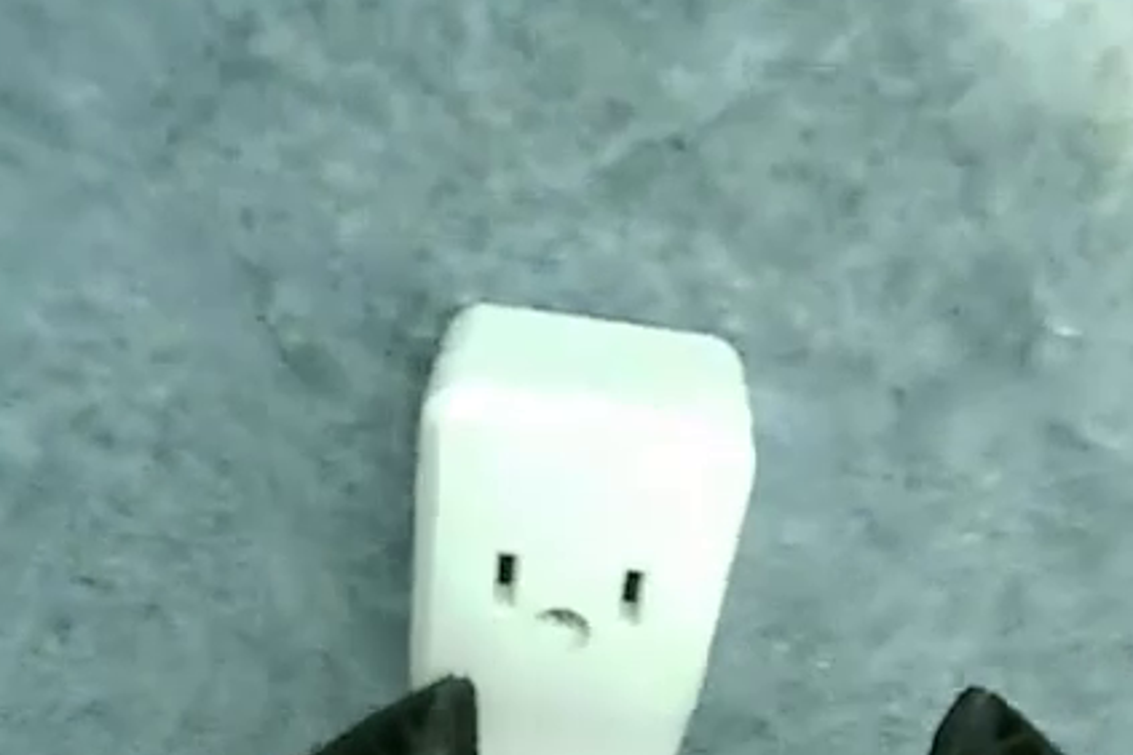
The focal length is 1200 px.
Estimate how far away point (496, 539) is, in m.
0.116
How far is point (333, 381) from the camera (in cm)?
12.7
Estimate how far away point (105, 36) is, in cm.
10.8
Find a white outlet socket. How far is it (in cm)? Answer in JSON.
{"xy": [585, 552], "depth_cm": 11.6}
